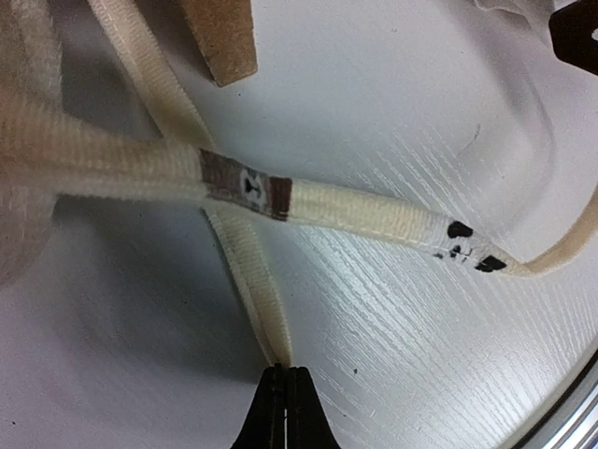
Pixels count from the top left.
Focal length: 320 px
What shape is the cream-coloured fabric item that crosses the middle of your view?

Long, narrow strip

Of the spot at <224, 37> and pixel <182, 348>, which sits deeper in the scene?

pixel <182, 348>

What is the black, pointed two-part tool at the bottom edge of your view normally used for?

It is normally used for gripping and holding things.

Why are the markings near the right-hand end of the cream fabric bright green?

Those markings aren't bright green; they are black on a whitish patch.

